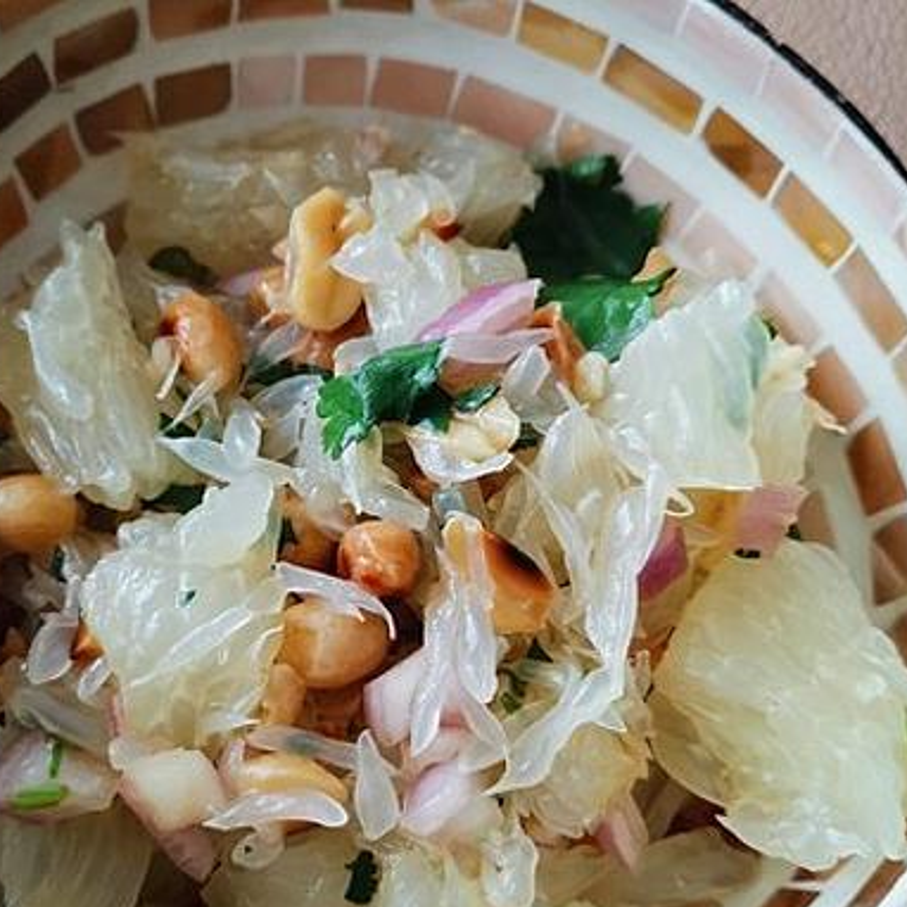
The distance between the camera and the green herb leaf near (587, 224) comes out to 344 mm.
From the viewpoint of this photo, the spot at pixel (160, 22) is 330 mm away.
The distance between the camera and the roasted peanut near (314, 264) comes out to 319 mm.
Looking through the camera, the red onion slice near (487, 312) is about 313 mm away.
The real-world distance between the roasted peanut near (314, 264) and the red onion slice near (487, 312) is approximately 20 mm.
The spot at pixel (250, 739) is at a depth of 300 mm.
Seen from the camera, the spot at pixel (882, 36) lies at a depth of 370 mm.
